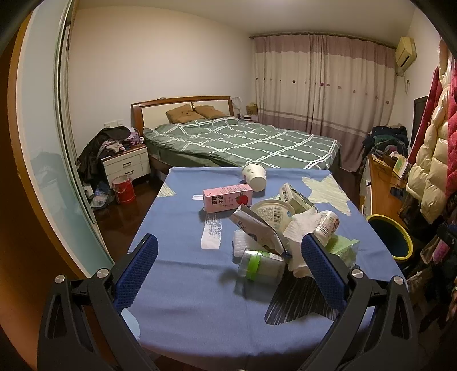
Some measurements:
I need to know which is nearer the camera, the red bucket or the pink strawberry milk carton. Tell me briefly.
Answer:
Closer: the pink strawberry milk carton
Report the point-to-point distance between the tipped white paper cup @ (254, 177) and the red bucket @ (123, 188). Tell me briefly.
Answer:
Straight line: 66.2 inches.
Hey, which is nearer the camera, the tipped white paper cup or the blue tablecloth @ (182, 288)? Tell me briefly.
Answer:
the blue tablecloth
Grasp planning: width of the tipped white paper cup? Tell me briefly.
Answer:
Somewhere near 2.7 inches.
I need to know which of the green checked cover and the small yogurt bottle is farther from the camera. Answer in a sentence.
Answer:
The green checked cover is the farther one.
